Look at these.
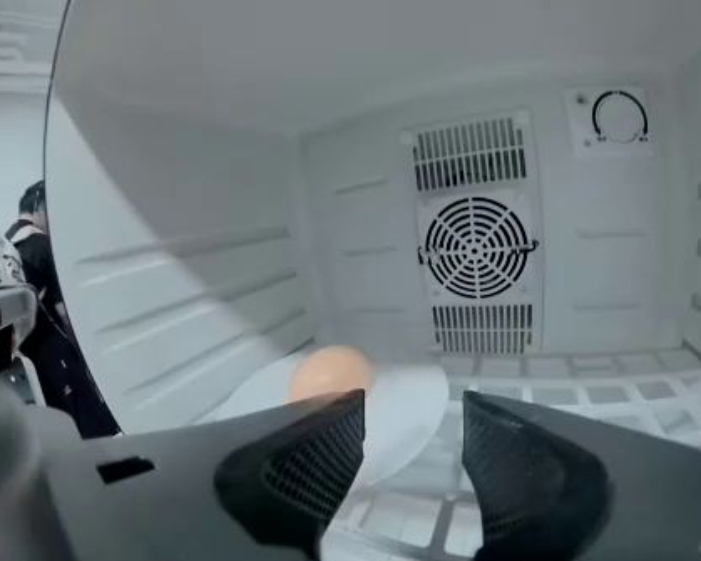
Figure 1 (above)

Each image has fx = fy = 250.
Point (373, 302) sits 247 millimetres from the camera.
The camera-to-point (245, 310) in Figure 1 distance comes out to 216 millimetres.
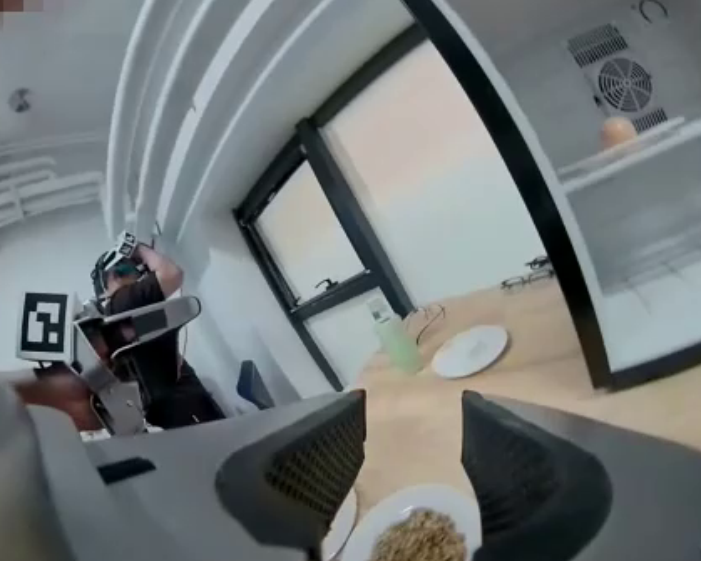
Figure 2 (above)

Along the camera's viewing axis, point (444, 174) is 928 millimetres out.
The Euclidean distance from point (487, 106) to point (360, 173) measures 1109 millimetres.
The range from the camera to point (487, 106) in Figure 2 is 147 millimetres.
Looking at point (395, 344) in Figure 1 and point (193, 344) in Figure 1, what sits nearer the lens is point (193, 344) in Figure 1.
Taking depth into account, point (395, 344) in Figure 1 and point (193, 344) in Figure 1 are 176 millimetres apart.
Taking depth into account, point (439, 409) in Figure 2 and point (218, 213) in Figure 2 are 1906 millimetres apart.
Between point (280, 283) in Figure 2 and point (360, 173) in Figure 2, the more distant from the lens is point (280, 283) in Figure 2.
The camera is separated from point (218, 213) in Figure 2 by 1764 millimetres.
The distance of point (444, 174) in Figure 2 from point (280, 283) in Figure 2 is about 1348 millimetres.
